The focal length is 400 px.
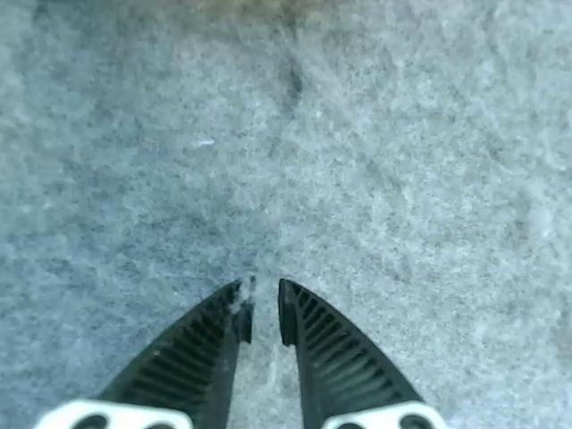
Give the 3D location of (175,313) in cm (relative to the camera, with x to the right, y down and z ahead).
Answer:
(-3.8, 3.1, 12.6)

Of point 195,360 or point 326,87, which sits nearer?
point 195,360

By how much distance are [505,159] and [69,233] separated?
0.487ft

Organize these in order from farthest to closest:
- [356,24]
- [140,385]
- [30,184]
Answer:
[356,24], [30,184], [140,385]

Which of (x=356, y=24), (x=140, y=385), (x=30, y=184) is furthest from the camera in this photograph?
(x=356, y=24)

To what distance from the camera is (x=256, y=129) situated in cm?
13.6

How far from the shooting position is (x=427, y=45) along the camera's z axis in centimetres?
14.7

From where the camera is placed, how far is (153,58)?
13.4cm

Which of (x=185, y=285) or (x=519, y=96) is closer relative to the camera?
(x=185, y=285)

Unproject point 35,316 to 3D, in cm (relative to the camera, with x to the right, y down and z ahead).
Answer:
(-7.8, 3.0, 12.0)

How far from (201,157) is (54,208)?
0.05 meters

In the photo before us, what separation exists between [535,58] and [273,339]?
0.14 m

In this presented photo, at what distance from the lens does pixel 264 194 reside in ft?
0.44

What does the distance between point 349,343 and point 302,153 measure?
0.219 feet

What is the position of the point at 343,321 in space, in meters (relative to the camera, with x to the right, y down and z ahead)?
(0.012, 0.027, 0.102)

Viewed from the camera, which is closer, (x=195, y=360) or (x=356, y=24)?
(x=195, y=360)

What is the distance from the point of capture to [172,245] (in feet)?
0.42

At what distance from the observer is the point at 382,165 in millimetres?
140

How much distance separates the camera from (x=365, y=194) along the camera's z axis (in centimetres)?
13.8

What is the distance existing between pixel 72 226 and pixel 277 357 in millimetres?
75

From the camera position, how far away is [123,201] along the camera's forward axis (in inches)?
5.02

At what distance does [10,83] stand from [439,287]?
155 millimetres

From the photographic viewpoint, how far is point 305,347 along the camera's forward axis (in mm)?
96
